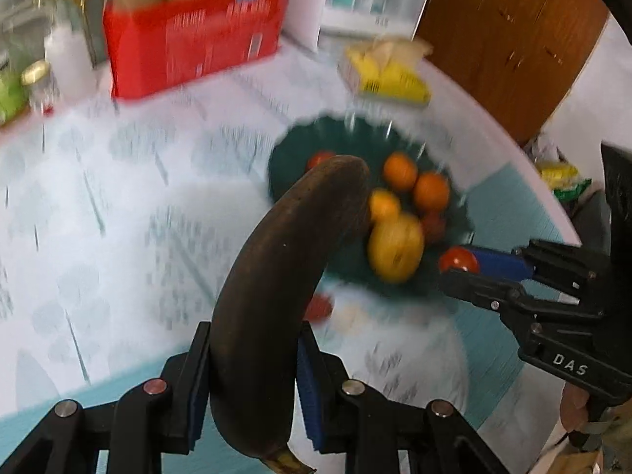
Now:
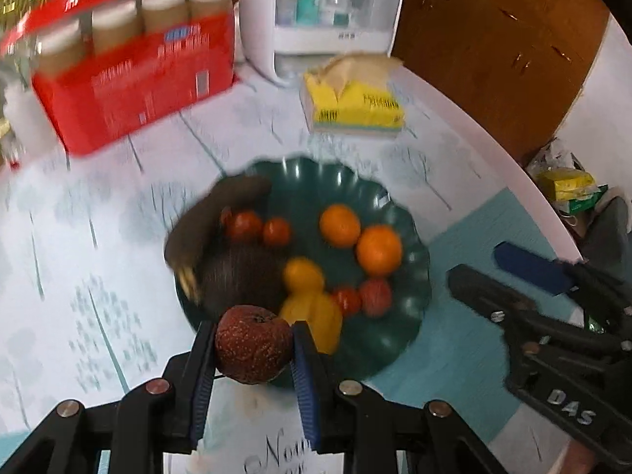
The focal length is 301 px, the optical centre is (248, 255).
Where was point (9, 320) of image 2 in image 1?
[59, 261]
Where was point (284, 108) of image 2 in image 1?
[327, 77]
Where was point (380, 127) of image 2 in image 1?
[410, 102]
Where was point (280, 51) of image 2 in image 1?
[325, 27]
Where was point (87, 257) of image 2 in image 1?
[158, 191]
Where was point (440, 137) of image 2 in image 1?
[456, 116]
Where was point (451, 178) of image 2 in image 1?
[468, 149]
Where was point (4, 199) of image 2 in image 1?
[39, 142]
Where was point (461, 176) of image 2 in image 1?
[476, 148]
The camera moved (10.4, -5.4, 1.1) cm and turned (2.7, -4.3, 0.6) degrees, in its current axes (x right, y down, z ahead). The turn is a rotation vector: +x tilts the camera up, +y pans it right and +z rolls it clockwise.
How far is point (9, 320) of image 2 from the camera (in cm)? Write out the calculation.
In image 1: (59, 261)
Lens distortion: too large to triangulate
Depth ≈ 25.4 cm
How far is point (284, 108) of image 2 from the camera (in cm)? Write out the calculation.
In image 1: (327, 77)
Lens distortion: too large to triangulate
Depth ≈ 41.1 cm
